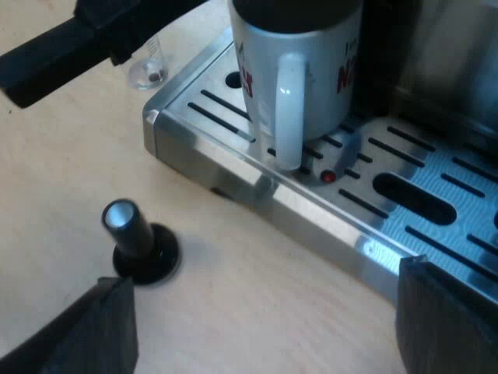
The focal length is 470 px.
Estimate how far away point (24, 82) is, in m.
0.207
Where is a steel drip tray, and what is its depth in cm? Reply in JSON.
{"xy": [381, 192], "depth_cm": 31.8}
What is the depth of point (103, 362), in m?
0.092
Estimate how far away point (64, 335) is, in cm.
7.8
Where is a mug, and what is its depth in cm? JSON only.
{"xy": [296, 62], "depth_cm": 26.7}
